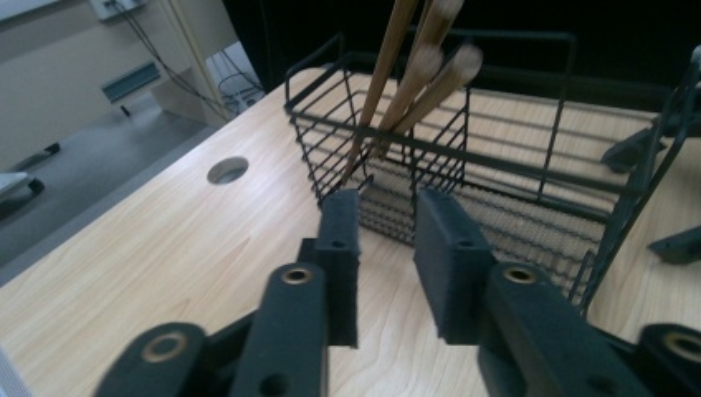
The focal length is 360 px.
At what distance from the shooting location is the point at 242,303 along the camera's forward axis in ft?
0.926

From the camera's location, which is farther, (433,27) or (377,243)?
(377,243)

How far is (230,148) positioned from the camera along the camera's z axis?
0.450 meters

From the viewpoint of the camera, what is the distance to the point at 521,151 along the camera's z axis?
0.353 metres

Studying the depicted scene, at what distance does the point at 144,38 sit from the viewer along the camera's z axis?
50.37 inches

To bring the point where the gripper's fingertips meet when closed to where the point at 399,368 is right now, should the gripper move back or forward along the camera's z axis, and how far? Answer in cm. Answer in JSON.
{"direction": "forward", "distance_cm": 11.4}

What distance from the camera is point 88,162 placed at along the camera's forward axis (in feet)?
5.494

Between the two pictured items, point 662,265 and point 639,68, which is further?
point 639,68

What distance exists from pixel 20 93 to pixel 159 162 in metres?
0.542

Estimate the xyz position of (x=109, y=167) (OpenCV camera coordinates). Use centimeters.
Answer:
(-109.4, -14.0, 161.3)

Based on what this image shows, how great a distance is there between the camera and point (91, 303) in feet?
1.008

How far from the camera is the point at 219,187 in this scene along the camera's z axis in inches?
15.54

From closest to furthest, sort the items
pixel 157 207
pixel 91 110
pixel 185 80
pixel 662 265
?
1. pixel 662 265
2. pixel 157 207
3. pixel 91 110
4. pixel 185 80

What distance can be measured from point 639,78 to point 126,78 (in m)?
1.641

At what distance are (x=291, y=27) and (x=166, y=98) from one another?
85.7 centimetres

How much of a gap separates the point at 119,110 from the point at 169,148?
2.244 ft

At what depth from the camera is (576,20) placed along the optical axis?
3.170 ft

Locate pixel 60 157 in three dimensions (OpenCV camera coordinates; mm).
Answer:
(-1432, -201, 1749)

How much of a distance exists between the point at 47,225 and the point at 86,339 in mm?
1471

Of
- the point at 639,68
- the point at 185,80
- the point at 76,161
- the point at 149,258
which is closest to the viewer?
the point at 149,258

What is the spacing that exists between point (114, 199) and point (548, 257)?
1606 millimetres

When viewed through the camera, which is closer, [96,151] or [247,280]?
[247,280]

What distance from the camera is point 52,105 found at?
3.788ft

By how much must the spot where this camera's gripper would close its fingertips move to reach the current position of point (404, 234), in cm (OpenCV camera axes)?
(3.5, 2.2, 18.8)

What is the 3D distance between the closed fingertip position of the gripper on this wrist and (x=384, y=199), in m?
0.221

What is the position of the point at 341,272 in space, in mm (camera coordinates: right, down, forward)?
(-2, 15, 75)

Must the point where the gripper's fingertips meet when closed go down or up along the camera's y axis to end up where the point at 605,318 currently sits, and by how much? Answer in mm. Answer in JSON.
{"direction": "down", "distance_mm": 69}
